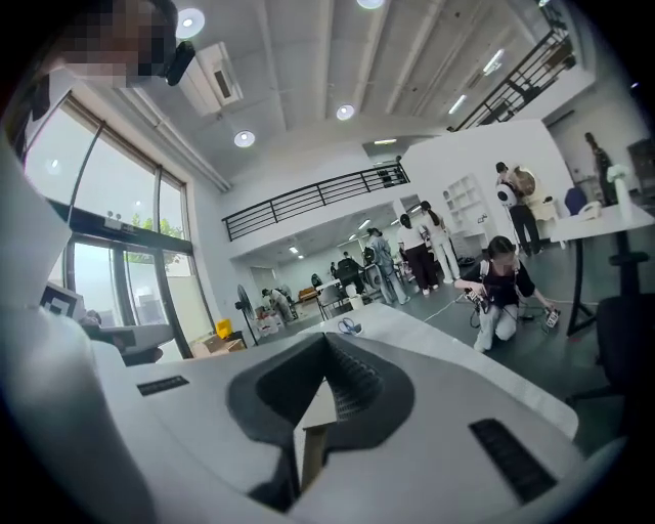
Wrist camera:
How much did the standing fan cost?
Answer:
Can't tell from the photo.
Of the two, the table at <429, 343> and pixel <203, 296>, which is closest to the camera?
Answer:
table at <429, 343>
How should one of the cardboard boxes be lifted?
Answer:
Support it from underneath with both hands and keep it level.
Is the camera closer to pixel <464, 333> than to pixel <368, 124>?
Answer:
yes
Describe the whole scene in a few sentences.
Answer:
A fisheye view shows a bright, high-ceilinged workspace with large windows on the left and a railed upper level. Several people stand in the background, while one person crouches on the floor at the right holding devices. A pale surface with a dark gripper part fills the foreground.
What's the camera's distance to pixel <236, 131>? Answer in feet. Number only.
Answer:
11.3
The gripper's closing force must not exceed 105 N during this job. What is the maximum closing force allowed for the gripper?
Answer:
The maximum closing force allowed is 105 N.
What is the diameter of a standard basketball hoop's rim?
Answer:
A standard basketball rim is 18 inches, or about 46 cm, in diameter.
